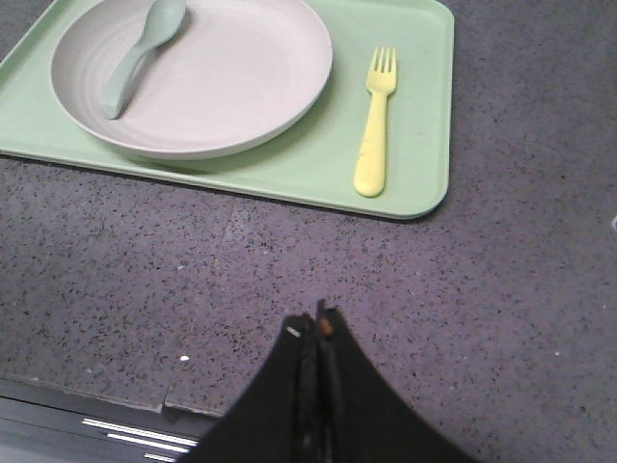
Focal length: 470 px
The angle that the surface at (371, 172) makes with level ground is 5 degrees.
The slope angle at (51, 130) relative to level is 1 degree.
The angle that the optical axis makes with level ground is 58 degrees.
